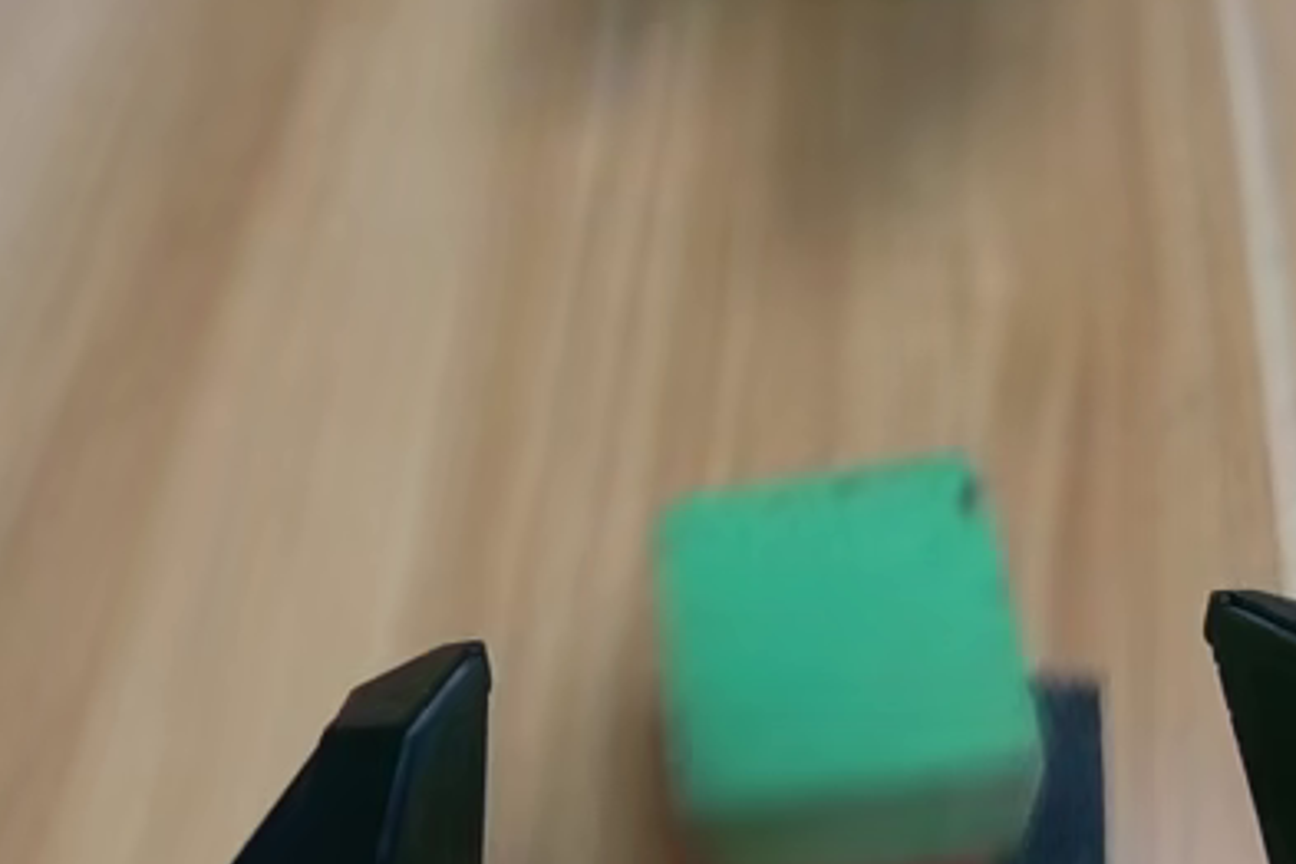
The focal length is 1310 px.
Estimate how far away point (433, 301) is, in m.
0.286
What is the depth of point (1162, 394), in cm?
25.2
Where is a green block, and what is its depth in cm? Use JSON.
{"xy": [849, 717], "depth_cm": 14.8}
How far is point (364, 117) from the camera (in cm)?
31.7
